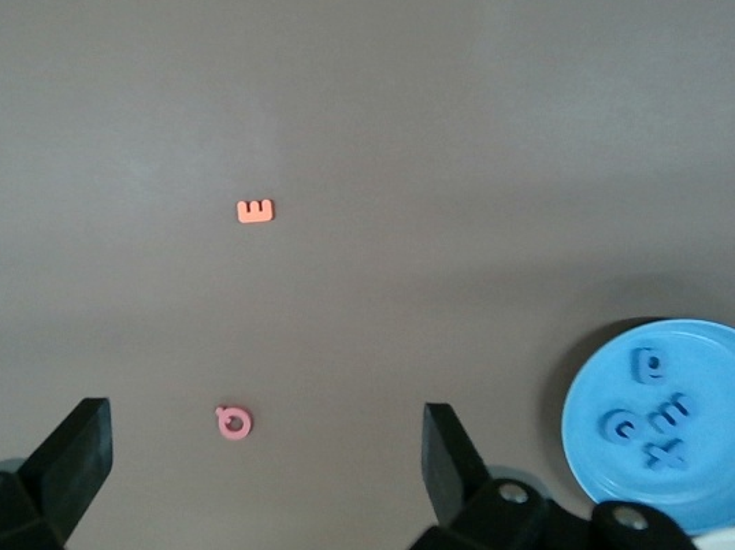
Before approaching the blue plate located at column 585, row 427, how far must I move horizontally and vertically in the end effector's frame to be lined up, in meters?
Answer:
You'd move 0.271m right and 0.150m down.
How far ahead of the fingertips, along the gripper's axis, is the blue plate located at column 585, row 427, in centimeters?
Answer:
30.9cm ahead.
